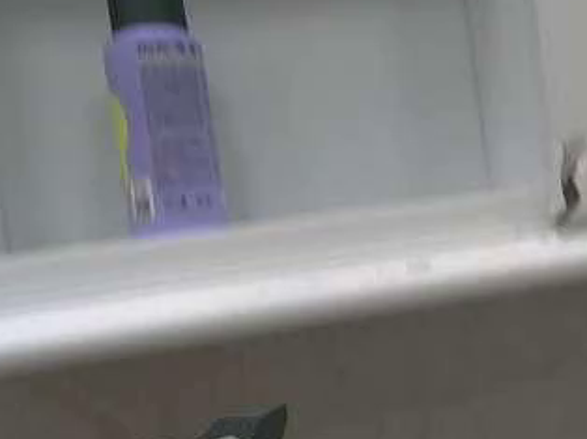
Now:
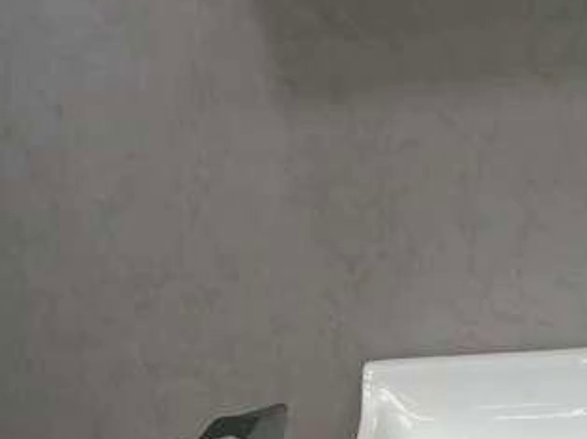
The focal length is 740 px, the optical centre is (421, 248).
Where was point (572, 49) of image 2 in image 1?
[479, 435]
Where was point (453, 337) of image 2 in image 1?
out of view
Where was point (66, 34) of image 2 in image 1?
out of view
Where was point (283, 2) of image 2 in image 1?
[37, 421]
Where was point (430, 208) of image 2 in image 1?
out of view
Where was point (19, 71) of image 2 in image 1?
out of view
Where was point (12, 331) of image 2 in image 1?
out of view
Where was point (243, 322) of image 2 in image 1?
out of view
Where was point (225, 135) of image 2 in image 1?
out of view
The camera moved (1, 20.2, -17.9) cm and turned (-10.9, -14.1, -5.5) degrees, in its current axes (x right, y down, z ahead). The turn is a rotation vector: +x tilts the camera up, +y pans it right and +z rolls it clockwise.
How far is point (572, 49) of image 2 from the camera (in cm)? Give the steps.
In image 1: (479, 435)
Lens distortion: small
With the camera's turn undone = (479, 435) rotated by (10.9, 14.1, 5.5) degrees = (653, 309)
Disparity in y = 309 − 49 = 260 px
Pixels from centre = 309 − 248 = 61 px
Depth = (focal length × move down − pixels from centre × move ahead) / disparity = (740 × 20.2 − 61 × (-17.9)) / 260 = (14948 − (-1091.9)) / 260 = 16039.9 / 260 = 61.7 cm
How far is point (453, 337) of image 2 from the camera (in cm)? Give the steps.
In image 1: out of view, so can't triangulate
Depth by eye ≈ 66.9 cm
